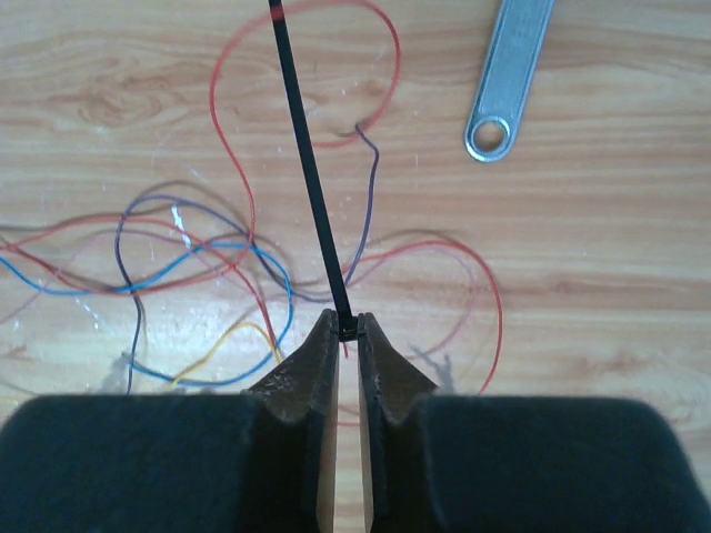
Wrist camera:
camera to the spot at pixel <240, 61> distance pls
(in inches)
8.8 inches.

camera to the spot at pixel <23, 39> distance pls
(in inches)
8.8 inches.

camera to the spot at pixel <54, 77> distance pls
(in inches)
9.0 inches.

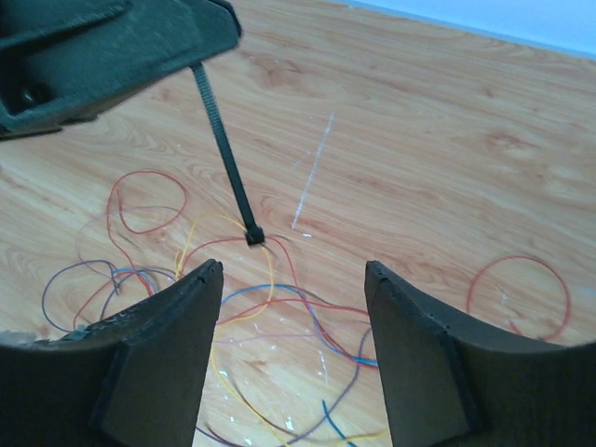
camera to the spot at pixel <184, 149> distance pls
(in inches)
19.3 inches.

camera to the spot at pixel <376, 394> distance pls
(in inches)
13.8 inches.

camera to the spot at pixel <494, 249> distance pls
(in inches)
15.0 inches.

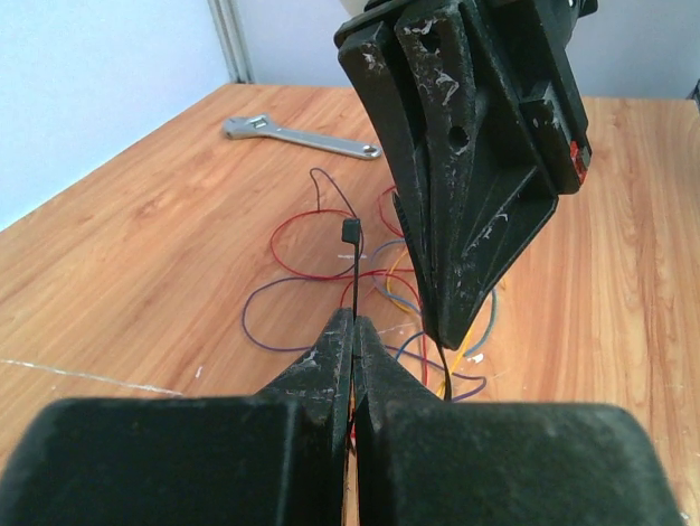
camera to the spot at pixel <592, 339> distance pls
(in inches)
11.4 inches.

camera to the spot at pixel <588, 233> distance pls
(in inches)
14.5 inches.

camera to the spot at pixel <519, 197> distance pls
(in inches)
7.2 inches.

